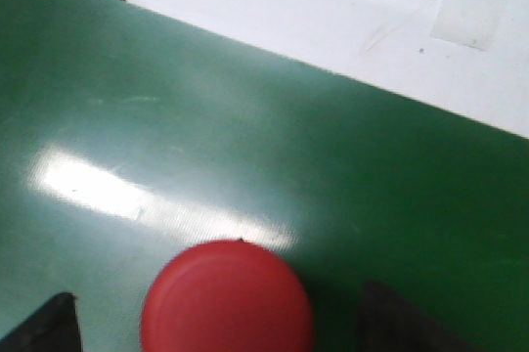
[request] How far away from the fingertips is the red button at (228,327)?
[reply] Approx. 0.3 centimetres.
